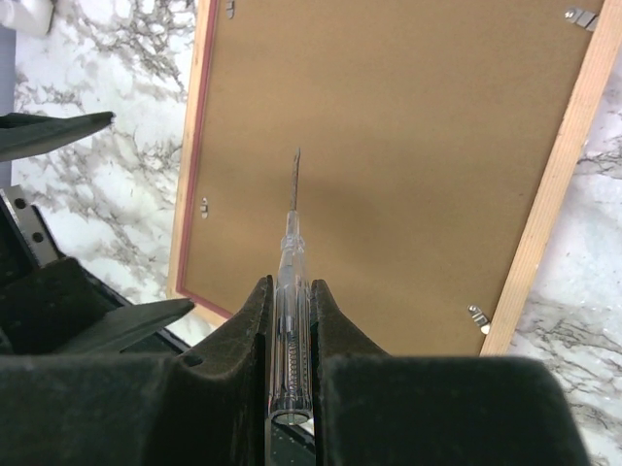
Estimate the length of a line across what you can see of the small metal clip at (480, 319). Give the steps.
Real size ≈ 2.2 cm
Endpoints: (470, 305), (488, 330)
Apparent size = √((488 − 470)² + (330 − 305)²) = 31 px
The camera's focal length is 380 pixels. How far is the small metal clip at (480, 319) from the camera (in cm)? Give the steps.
Depth = focal length × real size ÷ apparent size = 380 × 2.2 ÷ 31 = 27.0 cm
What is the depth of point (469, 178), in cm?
26.7
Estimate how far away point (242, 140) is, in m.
0.364
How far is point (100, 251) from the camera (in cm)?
52.4
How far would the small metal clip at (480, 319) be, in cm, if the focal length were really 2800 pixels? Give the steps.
Depth = focal length × real size ÷ apparent size = 2800 × 2.2 ÷ 31 = 198.7 cm
